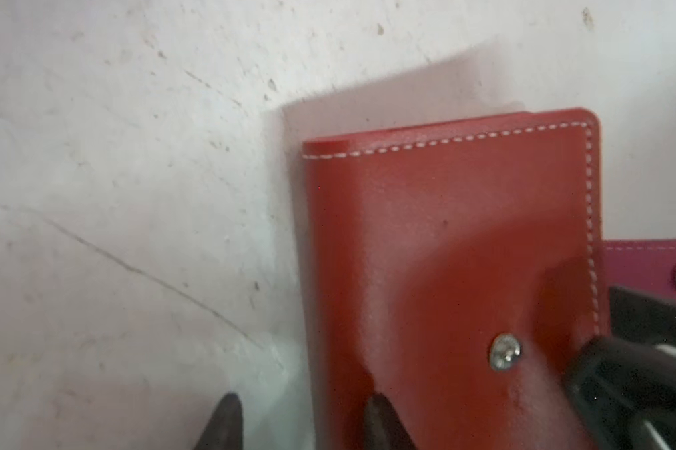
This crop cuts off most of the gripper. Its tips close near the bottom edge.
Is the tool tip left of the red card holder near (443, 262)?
Yes
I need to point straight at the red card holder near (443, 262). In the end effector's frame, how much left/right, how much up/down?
0.032 m to the right, 0.025 m up
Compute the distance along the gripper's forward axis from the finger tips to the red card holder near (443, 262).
Around 0.019 m
